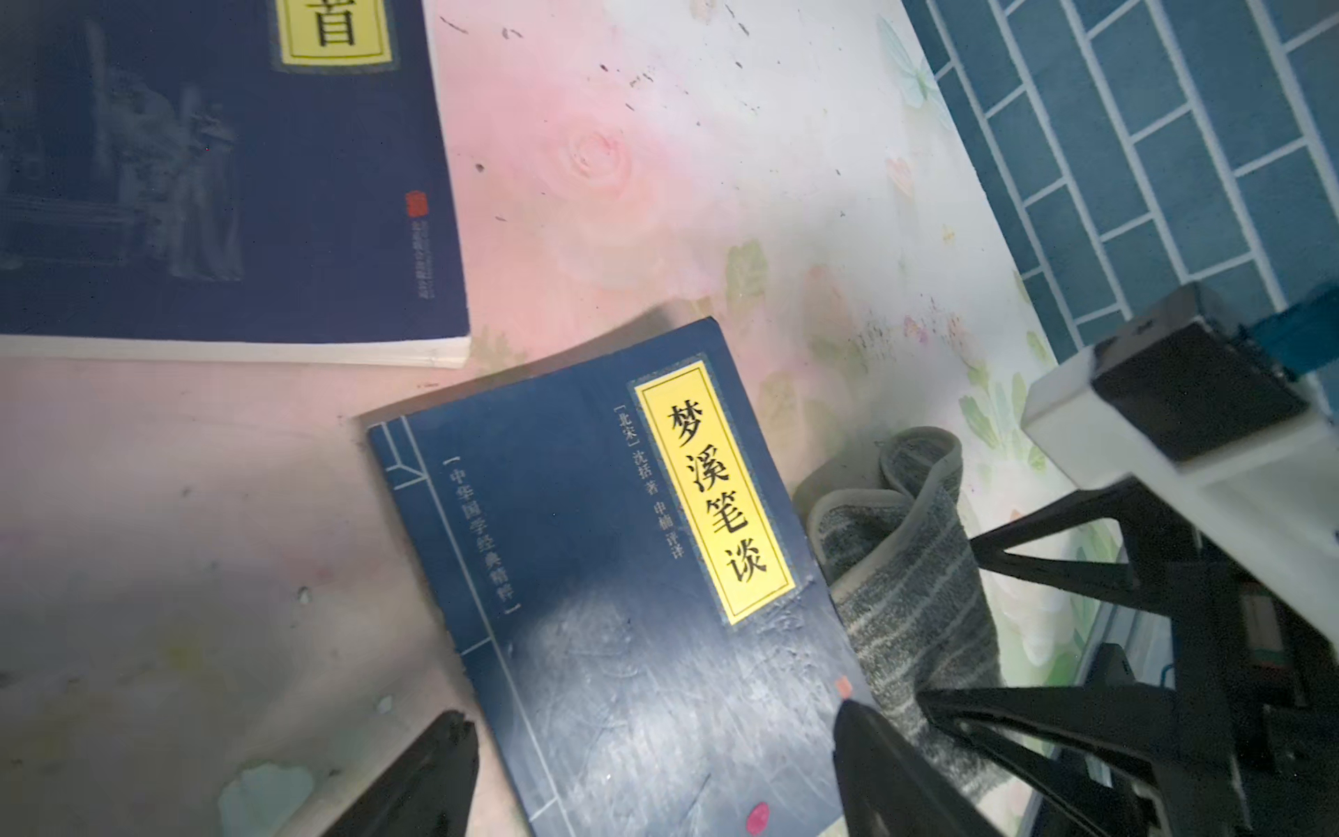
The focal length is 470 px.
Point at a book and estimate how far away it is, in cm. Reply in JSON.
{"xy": [602, 524], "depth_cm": 15.6}
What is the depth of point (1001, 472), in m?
0.343
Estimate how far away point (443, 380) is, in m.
0.153
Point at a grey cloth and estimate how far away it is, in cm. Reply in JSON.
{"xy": [932, 629], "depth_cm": 20.5}
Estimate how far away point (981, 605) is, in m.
0.219
